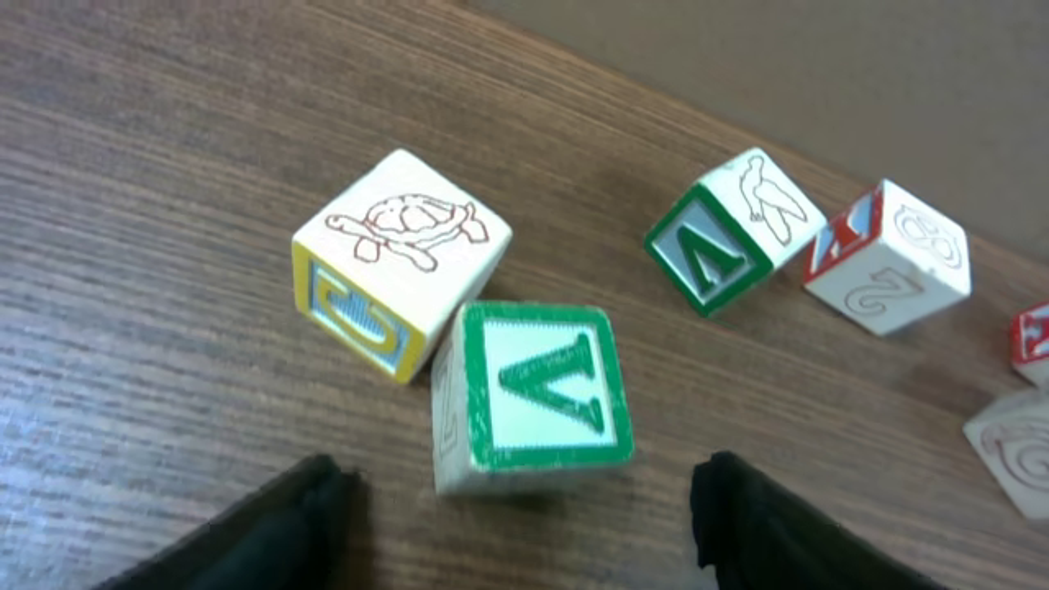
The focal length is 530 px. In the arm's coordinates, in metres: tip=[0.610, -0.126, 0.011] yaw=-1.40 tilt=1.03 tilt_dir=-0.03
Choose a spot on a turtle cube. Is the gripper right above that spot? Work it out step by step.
Turtle cube: at (402, 246)
Going straight down, the gripper lands at: (520, 484)
Offset right in the image: about -0.028 m
Offset up in the image: about 0.040 m
Image right, in the arm's axes = (cos(yaw), sin(yaw)) = (cos(-1.40), sin(-1.40)) = (0.170, -0.985)
Image up, in the arm's axes = (-sin(yaw), cos(yaw)) = (0.985, 0.170)
Move = offset right * image right + offset up * image up = -0.028 * (0.170, -0.985) + 0.040 * (0.985, 0.170) = (0.035, 0.034) m
New position = tip + move = (0.610, -0.126) + (0.035, 0.034) = (0.645, -0.092) m
Distance to move = sqrt(0.035^2 + 0.034^2) = 0.049 m
Lined up (within 0.02 m)? 0.049 >= 0.02, so no
